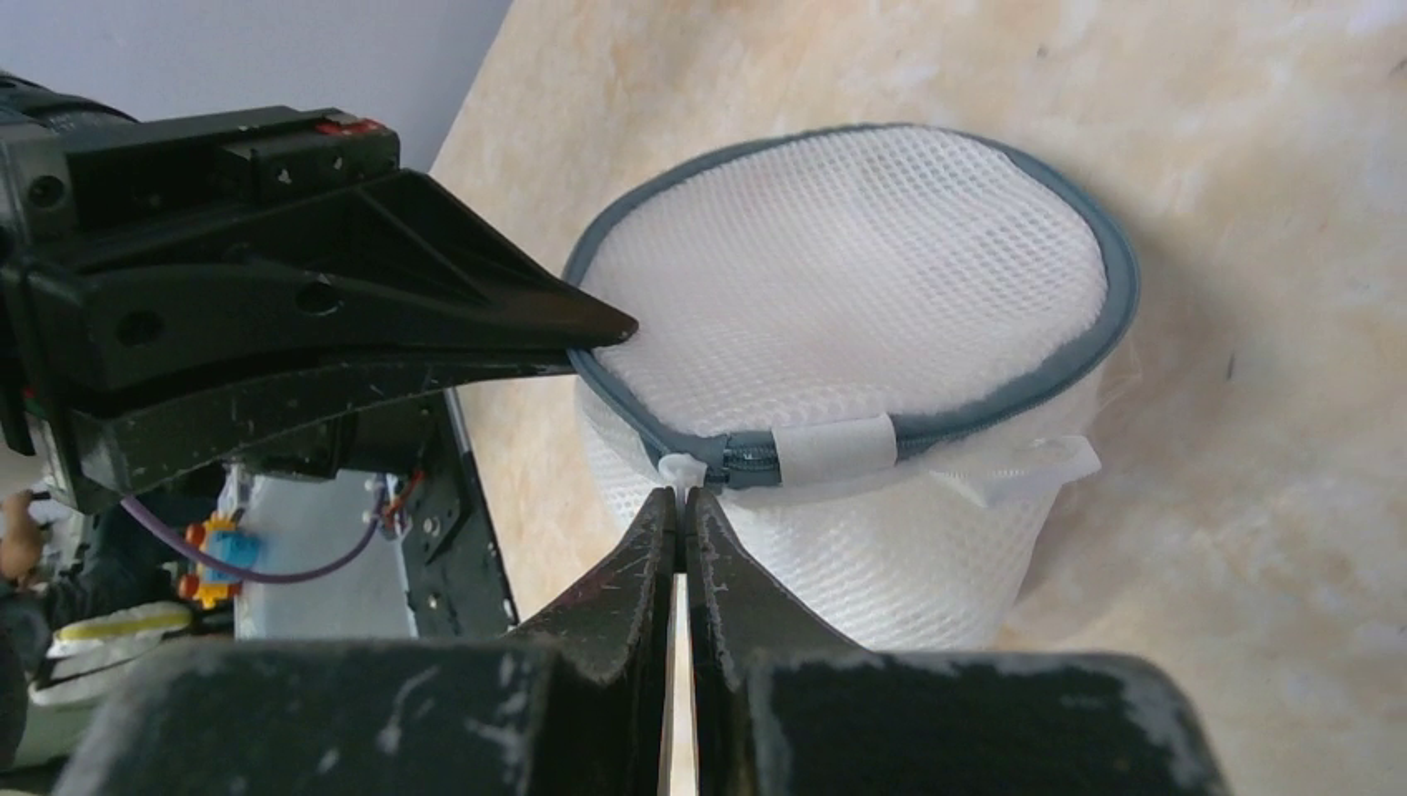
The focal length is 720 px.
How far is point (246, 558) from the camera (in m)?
0.879
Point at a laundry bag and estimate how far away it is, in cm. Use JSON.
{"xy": [871, 277], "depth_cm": 19.9}
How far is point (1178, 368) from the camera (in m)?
0.208
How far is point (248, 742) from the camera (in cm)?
3.0
